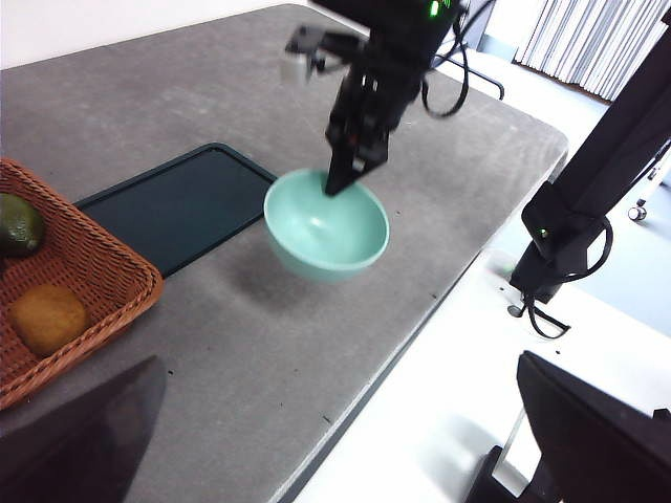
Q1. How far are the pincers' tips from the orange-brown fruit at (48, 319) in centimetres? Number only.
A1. 39.5

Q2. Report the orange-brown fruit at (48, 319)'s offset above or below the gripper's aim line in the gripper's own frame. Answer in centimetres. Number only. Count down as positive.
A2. 13.1

